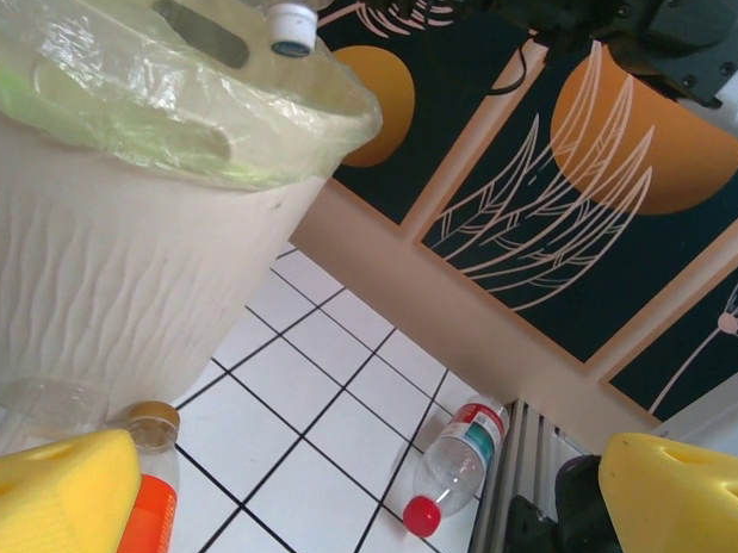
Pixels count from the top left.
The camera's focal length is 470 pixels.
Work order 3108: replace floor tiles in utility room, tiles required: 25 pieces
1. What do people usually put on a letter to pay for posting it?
A postage stamp
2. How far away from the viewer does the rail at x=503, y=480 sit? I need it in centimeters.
57.3
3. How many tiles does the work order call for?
The work order calls for 25 pieces.
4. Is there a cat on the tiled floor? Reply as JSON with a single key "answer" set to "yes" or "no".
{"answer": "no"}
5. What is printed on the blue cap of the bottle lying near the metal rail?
The cap on that bottle is red, not blue, and no print can be made out on it.
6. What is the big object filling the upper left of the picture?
A bin with a plastic liner
